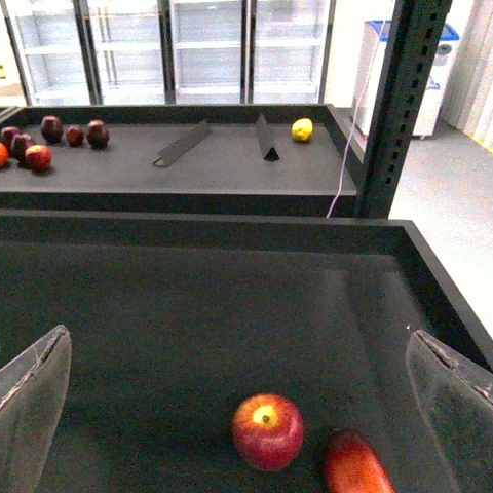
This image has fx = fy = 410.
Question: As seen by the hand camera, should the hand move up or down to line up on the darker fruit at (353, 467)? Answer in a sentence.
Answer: Pointing the TCP at the darker fruit at (353, 467) means moving it in the image down.

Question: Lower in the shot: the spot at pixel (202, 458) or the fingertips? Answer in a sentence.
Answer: The spot at pixel (202, 458) is lower in the shot.

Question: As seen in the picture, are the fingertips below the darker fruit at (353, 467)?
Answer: No.

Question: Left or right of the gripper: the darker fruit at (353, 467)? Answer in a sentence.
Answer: In this image, the darker fruit at (353, 467) sits on the gripper's right.

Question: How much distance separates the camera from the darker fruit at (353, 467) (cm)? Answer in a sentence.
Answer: The camera is separated from the darker fruit at (353, 467) by 42.9 cm.

